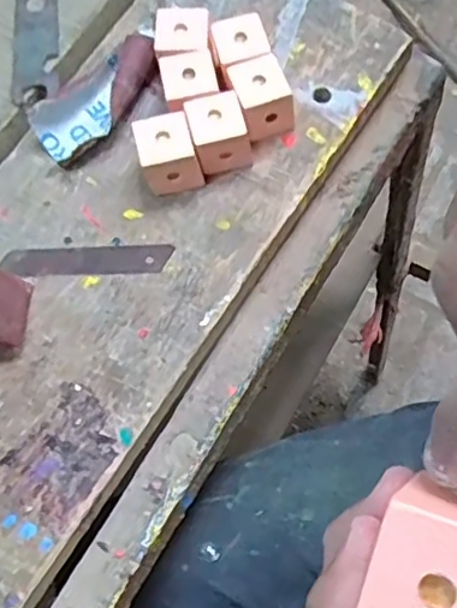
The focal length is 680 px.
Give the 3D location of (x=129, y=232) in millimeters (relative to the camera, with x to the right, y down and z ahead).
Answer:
(-56, -39, 436)

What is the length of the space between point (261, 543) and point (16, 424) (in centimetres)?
15.5

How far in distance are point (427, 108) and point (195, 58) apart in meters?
0.16

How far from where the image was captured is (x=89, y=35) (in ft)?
1.68

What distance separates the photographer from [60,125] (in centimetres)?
47.5

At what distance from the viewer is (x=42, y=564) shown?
36.7 cm

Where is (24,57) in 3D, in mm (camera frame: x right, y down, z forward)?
(-125, -153, 502)

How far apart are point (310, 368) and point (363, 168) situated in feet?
0.88

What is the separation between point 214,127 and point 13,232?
138 millimetres

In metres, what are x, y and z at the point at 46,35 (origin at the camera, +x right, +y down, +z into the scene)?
(-0.111, -0.168, 0.504)

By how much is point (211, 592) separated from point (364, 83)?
33.8 cm

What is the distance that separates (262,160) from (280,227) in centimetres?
4.8

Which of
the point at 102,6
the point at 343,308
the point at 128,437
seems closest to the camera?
the point at 128,437

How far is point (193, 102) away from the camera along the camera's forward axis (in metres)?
0.43

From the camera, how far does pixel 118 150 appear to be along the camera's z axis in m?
0.46

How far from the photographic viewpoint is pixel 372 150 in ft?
1.51

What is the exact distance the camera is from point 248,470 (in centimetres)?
43.7

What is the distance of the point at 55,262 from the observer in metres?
0.44

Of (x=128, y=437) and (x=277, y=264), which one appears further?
(x=277, y=264)

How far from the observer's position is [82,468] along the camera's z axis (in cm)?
38.2

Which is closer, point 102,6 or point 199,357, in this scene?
point 199,357

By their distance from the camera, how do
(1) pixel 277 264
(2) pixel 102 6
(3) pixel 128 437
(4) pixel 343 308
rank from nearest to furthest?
(3) pixel 128 437
(1) pixel 277 264
(2) pixel 102 6
(4) pixel 343 308
